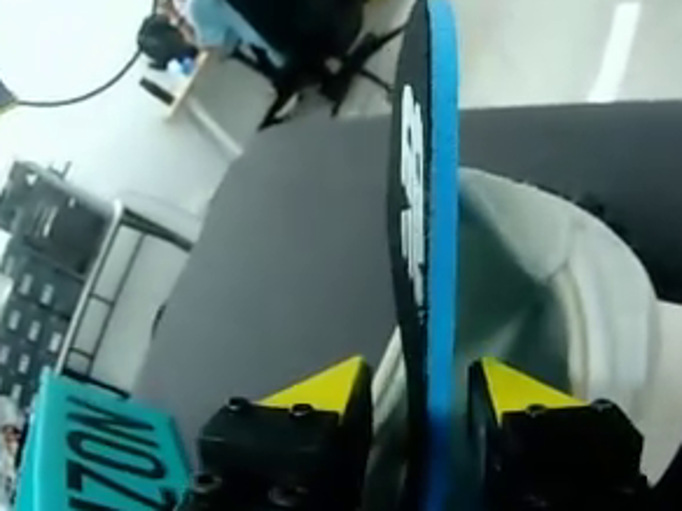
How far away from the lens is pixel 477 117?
0.32m

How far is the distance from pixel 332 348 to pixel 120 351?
2.99m

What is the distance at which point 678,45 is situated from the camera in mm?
977

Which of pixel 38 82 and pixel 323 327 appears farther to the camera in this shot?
pixel 38 82

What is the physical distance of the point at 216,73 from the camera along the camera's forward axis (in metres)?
2.76

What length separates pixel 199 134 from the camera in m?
2.84

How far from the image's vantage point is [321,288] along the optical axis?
0.39 meters

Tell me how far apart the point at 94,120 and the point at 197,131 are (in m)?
0.65

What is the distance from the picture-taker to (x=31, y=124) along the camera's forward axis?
234.5 centimetres

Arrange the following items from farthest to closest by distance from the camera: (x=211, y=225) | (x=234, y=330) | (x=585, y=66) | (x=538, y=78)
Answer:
(x=538, y=78)
(x=585, y=66)
(x=211, y=225)
(x=234, y=330)

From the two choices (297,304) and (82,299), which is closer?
(297,304)

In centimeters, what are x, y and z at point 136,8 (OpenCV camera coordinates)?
(-126.6, -137.4, 246.7)

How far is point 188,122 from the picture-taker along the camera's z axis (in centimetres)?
279.1

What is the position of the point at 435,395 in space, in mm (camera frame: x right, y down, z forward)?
(18, 28, 94)

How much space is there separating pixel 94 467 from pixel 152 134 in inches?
104.33

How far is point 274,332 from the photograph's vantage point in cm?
42.5

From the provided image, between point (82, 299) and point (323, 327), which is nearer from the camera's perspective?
point (323, 327)

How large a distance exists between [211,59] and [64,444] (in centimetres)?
212.5

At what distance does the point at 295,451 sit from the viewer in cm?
8.2

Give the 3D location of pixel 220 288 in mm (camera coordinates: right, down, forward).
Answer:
(-142, 41, 573)

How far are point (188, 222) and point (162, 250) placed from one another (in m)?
0.24

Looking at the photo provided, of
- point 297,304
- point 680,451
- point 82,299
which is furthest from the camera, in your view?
point 82,299

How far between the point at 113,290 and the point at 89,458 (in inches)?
106.45
